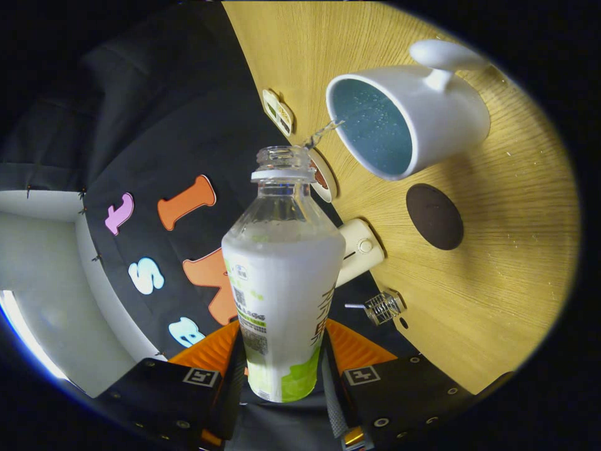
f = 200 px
Q: is the point at (295, 226) more distant from the lens than the cream cylindrical fitting at (357, 250)
A: no
Q: is the point at (159, 270) more distant from the lens than the bottle at (283, 276)
A: yes
Q: is the point at (296, 386) more distant from the lens than the dark round coaster at (434, 215)
A: no
Q: is the point at (275, 280) more distant from the lens than the point at (108, 221)
A: no
Q: How far would I have to move to get from the cream cylindrical fitting at (357, 250) to the dark round coaster at (434, 215) in a straight line?
A: 22.1 centimetres
Q: Need depth of the point at (158, 327) from the camera.
A: 75.6 centimetres
